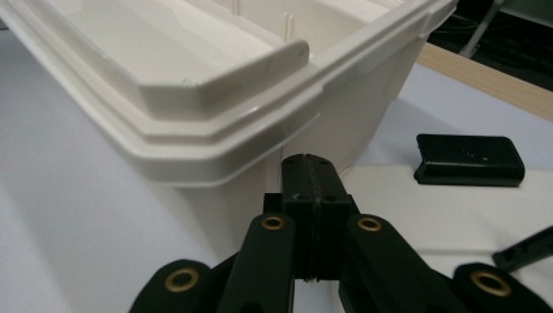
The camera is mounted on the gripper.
1. the small black block how wide
Use centimeters.
3.4 cm
2. Give the true size of the small black block along its longest axis. Use centimeters.
6.5 cm
